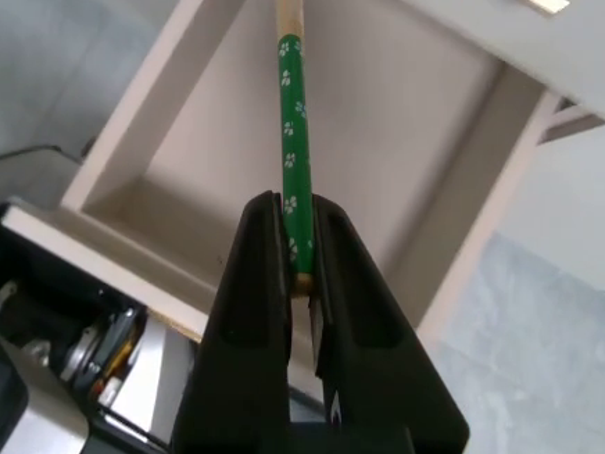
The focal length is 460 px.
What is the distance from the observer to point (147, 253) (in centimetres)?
41.3

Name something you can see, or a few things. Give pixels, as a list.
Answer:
- wooden chopstick (292,111)
- open drawer (276,167)

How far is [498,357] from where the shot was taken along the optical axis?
0.976 m

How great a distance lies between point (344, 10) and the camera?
531 millimetres

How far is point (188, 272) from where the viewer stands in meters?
0.420

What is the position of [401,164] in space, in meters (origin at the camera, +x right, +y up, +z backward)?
(0.115, 0.073, -0.544)

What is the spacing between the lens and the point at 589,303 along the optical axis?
96.4cm

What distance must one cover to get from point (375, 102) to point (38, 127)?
2.203ft

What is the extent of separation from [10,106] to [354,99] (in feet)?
2.307

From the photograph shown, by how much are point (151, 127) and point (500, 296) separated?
787 millimetres

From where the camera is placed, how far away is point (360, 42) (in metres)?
0.531

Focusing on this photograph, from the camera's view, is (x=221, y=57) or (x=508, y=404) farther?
(x=508, y=404)

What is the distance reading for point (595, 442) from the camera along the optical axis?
99.6 cm

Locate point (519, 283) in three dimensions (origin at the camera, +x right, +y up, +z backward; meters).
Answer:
(0.435, -0.115, -0.959)

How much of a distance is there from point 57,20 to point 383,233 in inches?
30.15

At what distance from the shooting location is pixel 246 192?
1.693ft

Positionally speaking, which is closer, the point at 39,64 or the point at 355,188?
the point at 355,188
